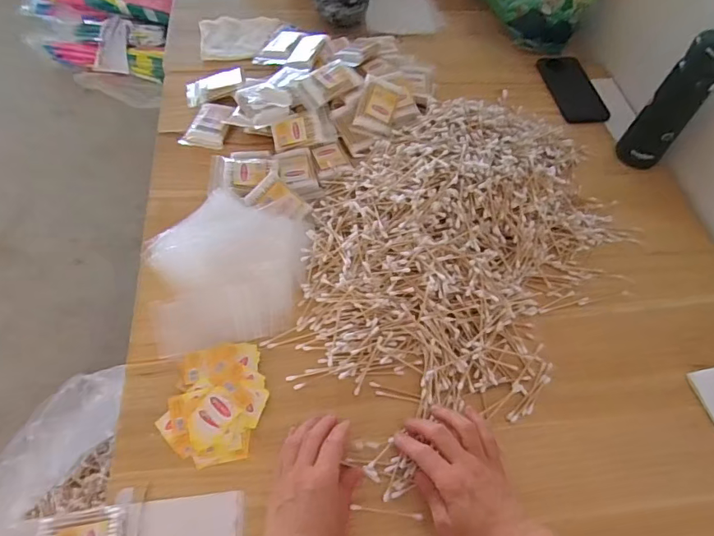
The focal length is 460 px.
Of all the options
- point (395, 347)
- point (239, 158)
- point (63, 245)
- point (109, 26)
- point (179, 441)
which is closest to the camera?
point (179, 441)

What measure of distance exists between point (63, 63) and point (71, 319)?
0.86 meters

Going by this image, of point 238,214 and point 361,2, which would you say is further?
point 361,2

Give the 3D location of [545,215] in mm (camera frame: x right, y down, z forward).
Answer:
(236, -65, 579)

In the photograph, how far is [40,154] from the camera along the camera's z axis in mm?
1471

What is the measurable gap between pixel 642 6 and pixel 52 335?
128.7 centimetres

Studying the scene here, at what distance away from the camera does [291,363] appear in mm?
508

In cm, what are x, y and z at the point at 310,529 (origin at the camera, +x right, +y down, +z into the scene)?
(-3.8, 21.1, 37.6)

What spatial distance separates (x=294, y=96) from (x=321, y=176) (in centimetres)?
12.1

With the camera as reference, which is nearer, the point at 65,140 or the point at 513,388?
the point at 513,388

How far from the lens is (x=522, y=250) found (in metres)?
0.57

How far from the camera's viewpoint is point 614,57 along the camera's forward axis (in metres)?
0.75

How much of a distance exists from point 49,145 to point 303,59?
3.940 feet

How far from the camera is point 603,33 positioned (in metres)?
0.76

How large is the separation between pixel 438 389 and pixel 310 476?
166mm

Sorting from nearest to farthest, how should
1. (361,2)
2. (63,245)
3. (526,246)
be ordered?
(526,246)
(361,2)
(63,245)

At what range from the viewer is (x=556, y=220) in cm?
58.2

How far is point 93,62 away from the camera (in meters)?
1.42

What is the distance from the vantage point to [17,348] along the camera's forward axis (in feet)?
3.39

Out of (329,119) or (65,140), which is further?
(65,140)

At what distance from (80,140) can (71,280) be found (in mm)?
610

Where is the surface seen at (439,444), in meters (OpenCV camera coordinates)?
(0.077, 0.164, 0.433)

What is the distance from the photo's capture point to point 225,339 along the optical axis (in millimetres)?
516
